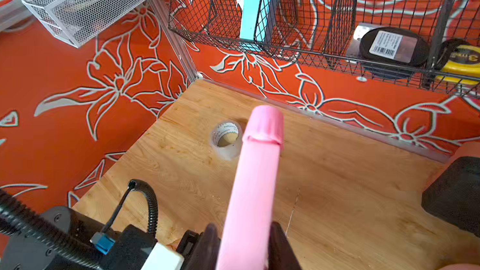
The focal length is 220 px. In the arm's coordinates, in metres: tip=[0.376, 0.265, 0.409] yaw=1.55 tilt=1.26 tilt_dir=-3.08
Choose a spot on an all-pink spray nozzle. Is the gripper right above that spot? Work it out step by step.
All-pink spray nozzle: at (259, 173)
Spot straight below the gripper: (245, 234)
Error right in the picture ≈ 0.012 m
Error up in the picture ≈ 0.012 m
Picture right, in the arm's axes = (cos(yaw), sin(yaw)) = (cos(1.55), sin(1.55)) = (0.021, 1.000)
Picture up, in the arm's axes = (-sin(yaw), cos(yaw)) = (-1.000, 0.021)
Move = error right × picture right + error up × picture up = 0.012 × (0.021, 1.000) + 0.012 × (-1.000, 0.021) = (-0.012, 0.012) m
New position = tip + move = (0.376, 0.265) + (-0.012, 0.012) = (0.364, 0.277) m
Length of the move = √((-0.012)² + 0.012²) = 0.017 m
Lined up (within 0.02 m)? 0.017 < 0.02, so yes
